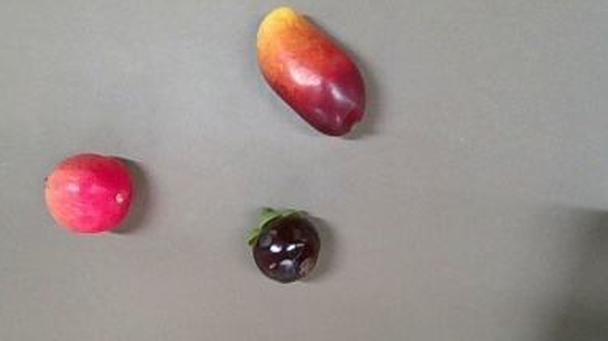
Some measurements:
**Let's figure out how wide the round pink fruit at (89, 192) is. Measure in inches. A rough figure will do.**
Close to 3 in.

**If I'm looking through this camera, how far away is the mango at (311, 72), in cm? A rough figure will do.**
Roughly 50 cm.

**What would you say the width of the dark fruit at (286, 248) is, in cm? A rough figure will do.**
The dark fruit at (286, 248): about 6 cm.

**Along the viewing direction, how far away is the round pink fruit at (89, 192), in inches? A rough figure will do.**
Estimated at 22 in.

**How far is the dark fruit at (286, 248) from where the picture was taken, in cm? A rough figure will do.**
It's about 53 cm away.

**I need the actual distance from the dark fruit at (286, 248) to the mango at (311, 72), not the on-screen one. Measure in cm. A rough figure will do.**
Best guess: 15 cm.

